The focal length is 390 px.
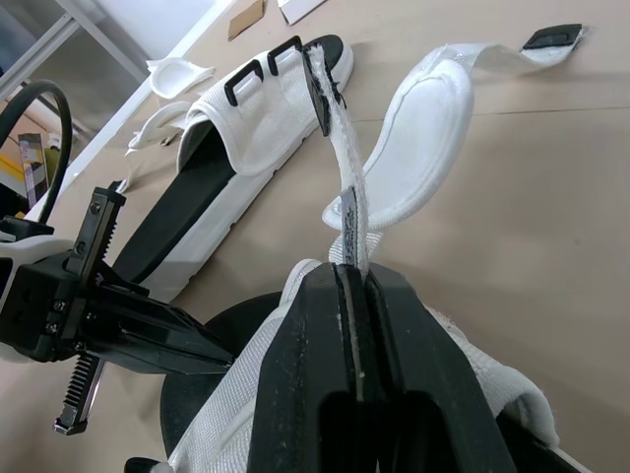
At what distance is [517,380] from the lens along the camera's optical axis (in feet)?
0.24

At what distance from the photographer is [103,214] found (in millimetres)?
178

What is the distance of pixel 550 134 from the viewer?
17.3cm

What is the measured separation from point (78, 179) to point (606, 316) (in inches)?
25.52

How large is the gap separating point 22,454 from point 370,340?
296 millimetres

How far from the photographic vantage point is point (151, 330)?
176 mm

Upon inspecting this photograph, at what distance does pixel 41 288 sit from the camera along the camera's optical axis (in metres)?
0.17

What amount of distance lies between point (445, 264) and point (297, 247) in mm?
89

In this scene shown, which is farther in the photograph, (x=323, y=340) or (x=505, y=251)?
(x=505, y=251)

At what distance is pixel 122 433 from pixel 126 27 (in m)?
1.20

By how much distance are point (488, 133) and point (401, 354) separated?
166 mm

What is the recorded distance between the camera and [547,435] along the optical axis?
71 millimetres

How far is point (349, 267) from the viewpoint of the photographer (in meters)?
0.09

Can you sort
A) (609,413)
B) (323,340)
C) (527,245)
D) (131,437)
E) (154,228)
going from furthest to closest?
(154,228), (131,437), (527,245), (609,413), (323,340)

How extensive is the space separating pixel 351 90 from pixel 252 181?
104 mm

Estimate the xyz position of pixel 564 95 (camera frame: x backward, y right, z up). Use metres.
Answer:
(-0.181, 0.119, 0.069)

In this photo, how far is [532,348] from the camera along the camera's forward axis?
0.422 ft

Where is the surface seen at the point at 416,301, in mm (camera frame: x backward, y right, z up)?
(-73, 19, -11)

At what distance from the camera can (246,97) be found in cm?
24.7

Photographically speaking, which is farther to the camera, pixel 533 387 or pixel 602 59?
pixel 602 59

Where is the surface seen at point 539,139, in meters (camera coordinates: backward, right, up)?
(-0.174, 0.102, 0.046)

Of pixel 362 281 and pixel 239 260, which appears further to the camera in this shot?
pixel 239 260

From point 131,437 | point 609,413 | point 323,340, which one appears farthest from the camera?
point 131,437
